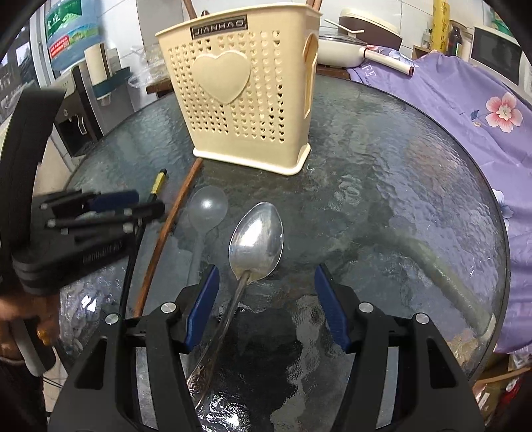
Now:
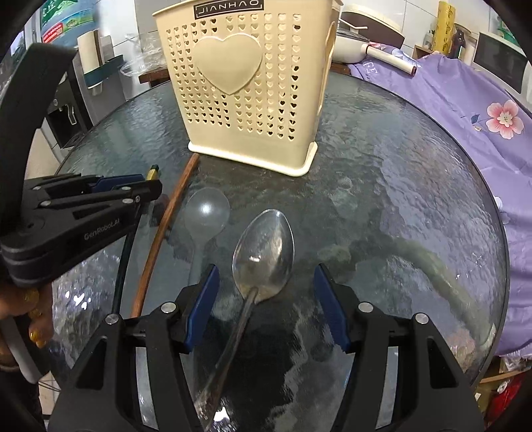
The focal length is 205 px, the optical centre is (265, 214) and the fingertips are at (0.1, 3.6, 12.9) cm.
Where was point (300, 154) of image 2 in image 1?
[292, 155]
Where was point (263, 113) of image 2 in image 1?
[256, 120]
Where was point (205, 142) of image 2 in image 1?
[208, 148]
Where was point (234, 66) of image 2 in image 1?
[227, 80]
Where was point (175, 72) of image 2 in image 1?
[178, 86]
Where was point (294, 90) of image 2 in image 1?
[280, 98]
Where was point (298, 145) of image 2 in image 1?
[289, 146]
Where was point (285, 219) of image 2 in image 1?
[275, 211]
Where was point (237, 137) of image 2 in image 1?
[235, 142]
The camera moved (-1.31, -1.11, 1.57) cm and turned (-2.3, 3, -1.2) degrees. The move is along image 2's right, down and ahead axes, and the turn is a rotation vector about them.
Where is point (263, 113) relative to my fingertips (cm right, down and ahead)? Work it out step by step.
In image 1: (256, 120)
Lens distortion: small
With the camera's turn undone = (256, 120) rotated by (2.3, -3, 1.2) degrees = (247, 109)
Parallax in x = 247 − 263 = -16 px
Pixels from centre = 247 − 265 = -18 px
Depth = (focal length × move right − pixels from centre × move ahead) ÷ parallax = (205 × (-1.31) − (-18) × 1.57) ÷ (-16) = (-268.55 − (-28.26)) ÷ (-16) = -240.29 ÷ (-16) = 15.0 cm
Right of the camera ≈ -0.2 cm
Down from the camera ≈ -8.0 cm
Offset = (right, down, depth) − fingertips = (-0.2, -8.0, 15.0) − (0.1, 3.6, 12.9) = (-0.3, -11.6, 2.1) cm
Would closing now pinch that exact spot? no
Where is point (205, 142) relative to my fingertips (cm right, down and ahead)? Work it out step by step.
In image 1: (208, 148)
Lens distortion: small
With the camera's turn undone = (208, 148) rotated by (2.3, -3, 1.2) degrees = (197, 136)
Parallax in x = 197 − 205 = -8 px, too small to triangulate
Depth by eye ≈ 19.3 cm
Right of the camera ≈ -6.1 cm
Down from the camera ≈ -7.3 cm
Offset = (right, down, depth) − fingertips = (-6.1, -7.3, 19.3) − (0.1, 3.6, 12.9) = (-6.2, -10.9, 6.4) cm
Would closing now pinch that exact spot? no
